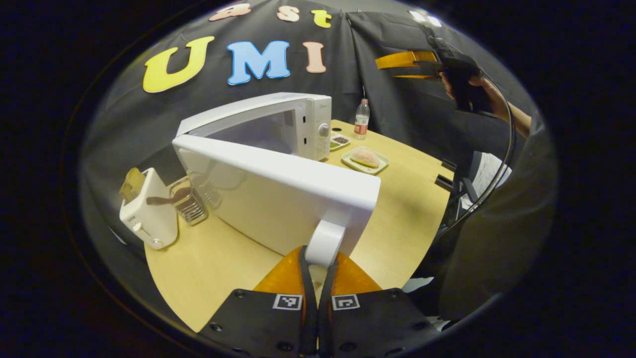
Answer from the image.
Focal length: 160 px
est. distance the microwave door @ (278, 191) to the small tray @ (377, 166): 0.497 m
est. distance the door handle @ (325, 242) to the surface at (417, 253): 0.336 m
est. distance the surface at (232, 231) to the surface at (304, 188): 0.346 m
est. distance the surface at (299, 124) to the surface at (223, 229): 0.405 m
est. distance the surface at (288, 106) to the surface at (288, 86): 0.538 m
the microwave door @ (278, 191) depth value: 0.130 m
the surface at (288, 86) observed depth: 0.744 m
